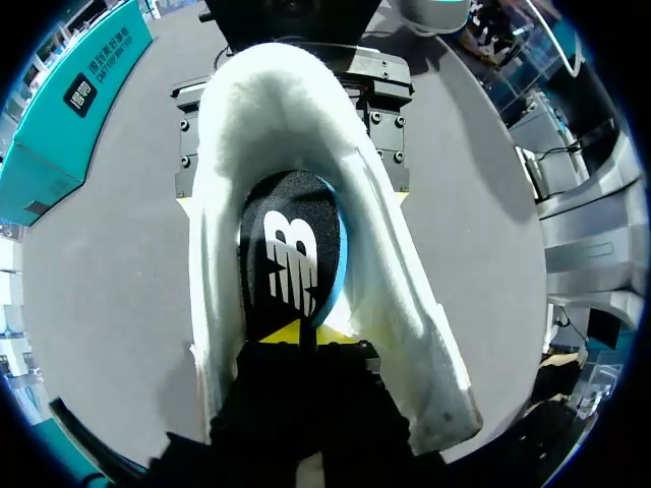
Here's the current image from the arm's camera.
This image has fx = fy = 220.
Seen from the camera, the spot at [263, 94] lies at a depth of 4.5 cm.
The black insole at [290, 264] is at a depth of 10.4 cm.
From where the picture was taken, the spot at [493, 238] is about 17.1 cm away.
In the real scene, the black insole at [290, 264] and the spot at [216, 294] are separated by 4.2 cm, point to point.
